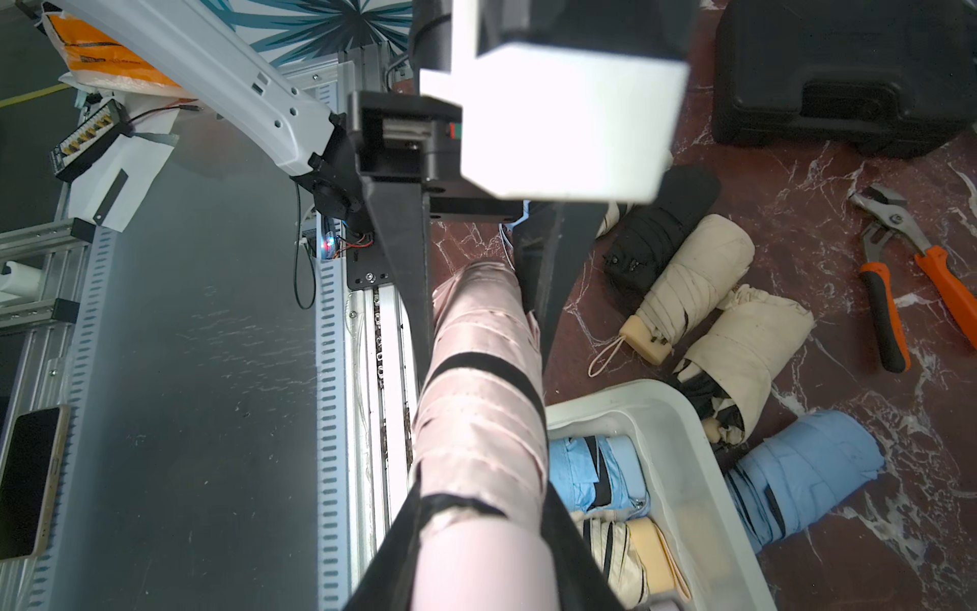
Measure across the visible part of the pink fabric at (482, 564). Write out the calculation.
Physical size ≈ 2.3 cm
Endpoints: (417, 564), (552, 564)
Size in the image = 552 - 417 = 135 px
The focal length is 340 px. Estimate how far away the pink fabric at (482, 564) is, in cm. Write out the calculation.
Distance from the camera = focal length * physical size / size in the image = 340 * 2.3 / 135 = 5.8 cm
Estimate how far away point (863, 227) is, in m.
0.398
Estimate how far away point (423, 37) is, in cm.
13.9
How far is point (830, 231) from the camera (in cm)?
40.2
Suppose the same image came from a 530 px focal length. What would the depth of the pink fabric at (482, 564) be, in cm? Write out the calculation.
Distance from the camera = focal length * physical size / size in the image = 530 * 2.3 / 135 = 9.0 cm
